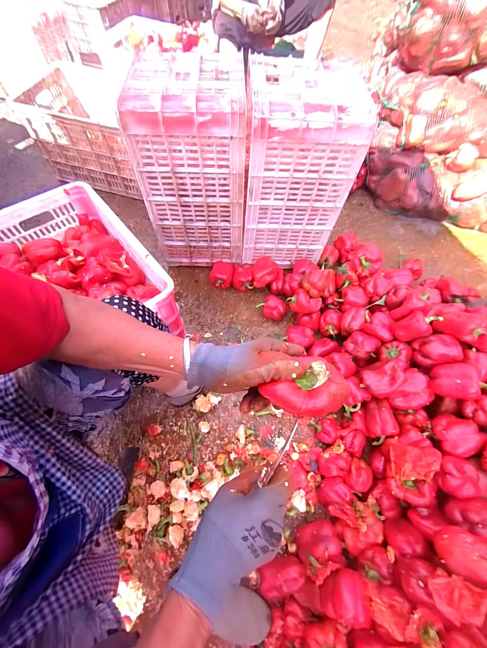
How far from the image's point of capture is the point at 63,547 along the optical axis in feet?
0.99

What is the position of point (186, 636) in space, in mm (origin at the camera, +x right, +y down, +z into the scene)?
(-47, 259, 188)

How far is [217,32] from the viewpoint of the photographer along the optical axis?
146.9cm

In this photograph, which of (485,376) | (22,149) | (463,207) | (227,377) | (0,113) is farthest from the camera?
(0,113)

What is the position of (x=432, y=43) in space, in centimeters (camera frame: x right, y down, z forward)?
(68.0, -99.9, 102.1)

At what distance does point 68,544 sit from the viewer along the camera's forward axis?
0.30m

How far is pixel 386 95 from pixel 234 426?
1.52 metres

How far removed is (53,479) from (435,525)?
0.73 metres

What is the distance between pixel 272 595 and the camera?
519 millimetres

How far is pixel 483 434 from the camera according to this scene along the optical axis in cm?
58.3

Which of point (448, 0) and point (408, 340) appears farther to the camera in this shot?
point (448, 0)

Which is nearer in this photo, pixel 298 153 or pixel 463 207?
pixel 298 153

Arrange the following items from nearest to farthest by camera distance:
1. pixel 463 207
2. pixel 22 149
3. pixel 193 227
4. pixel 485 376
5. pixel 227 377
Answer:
1. pixel 227 377
2. pixel 485 376
3. pixel 193 227
4. pixel 463 207
5. pixel 22 149

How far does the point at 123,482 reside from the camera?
0.41 meters

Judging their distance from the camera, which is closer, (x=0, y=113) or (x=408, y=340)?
(x=408, y=340)

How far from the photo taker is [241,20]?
4.708ft

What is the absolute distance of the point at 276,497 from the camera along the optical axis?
9.64 inches

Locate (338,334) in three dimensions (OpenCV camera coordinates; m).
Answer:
(0.314, 0.046, 0.855)

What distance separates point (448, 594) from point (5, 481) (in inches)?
26.75

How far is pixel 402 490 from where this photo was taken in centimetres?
54.6

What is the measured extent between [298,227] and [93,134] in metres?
0.90

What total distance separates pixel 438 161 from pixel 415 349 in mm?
906

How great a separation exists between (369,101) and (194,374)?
79.4 cm
